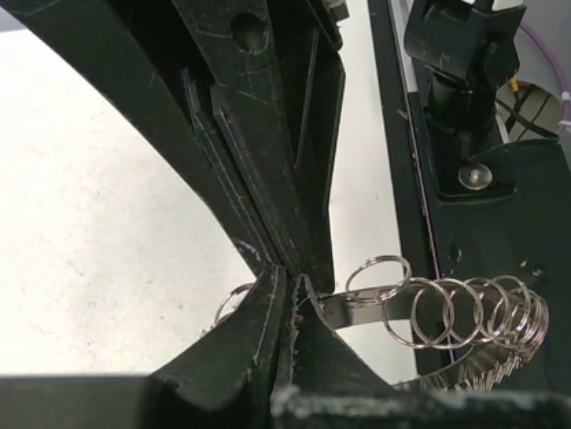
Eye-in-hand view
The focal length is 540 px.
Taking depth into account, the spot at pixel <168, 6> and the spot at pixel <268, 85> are 1.2 inches apart.
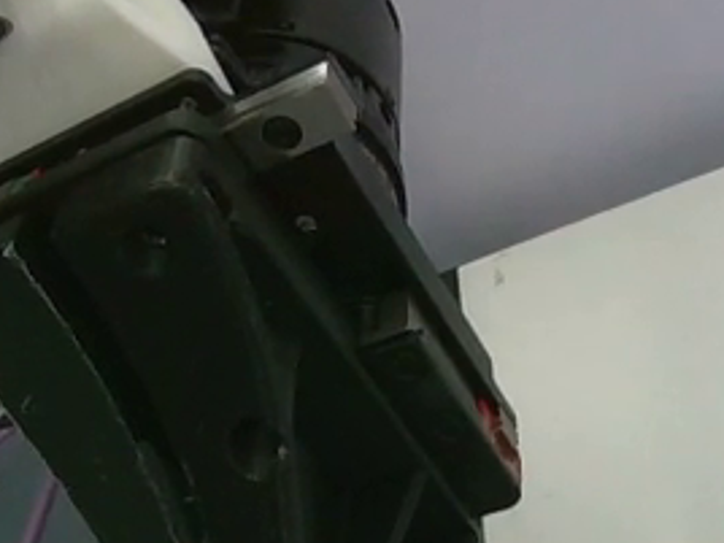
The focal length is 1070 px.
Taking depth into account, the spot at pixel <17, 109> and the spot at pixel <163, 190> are 1.2 inches apart.
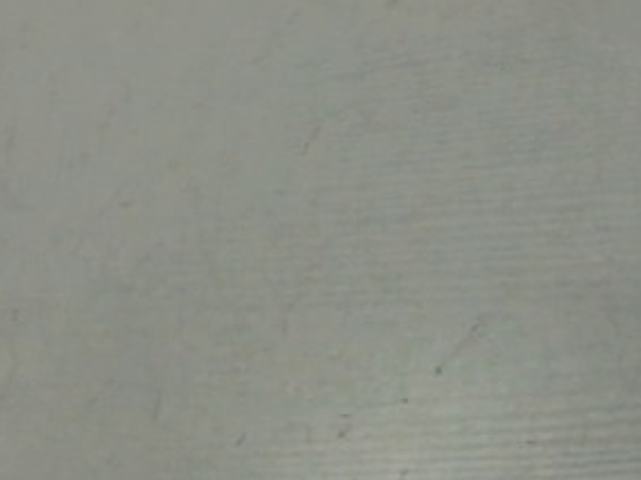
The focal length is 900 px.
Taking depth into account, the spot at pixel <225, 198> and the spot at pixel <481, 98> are 3.8 inches apart.
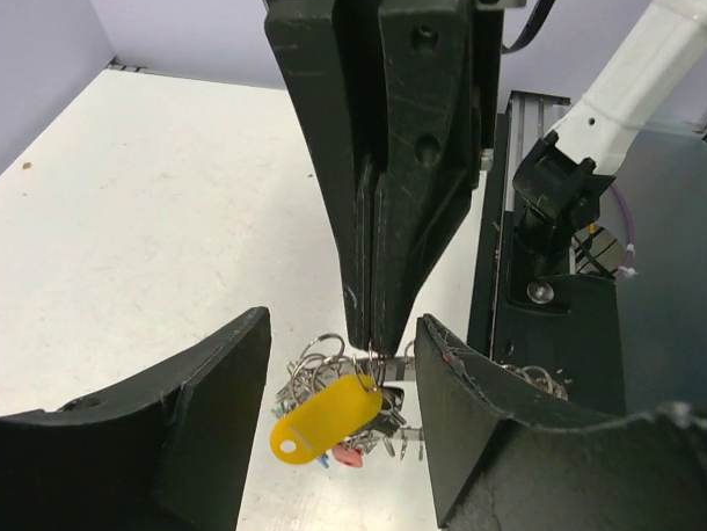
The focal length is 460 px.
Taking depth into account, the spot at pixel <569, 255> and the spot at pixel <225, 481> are 21.3 inches apart.
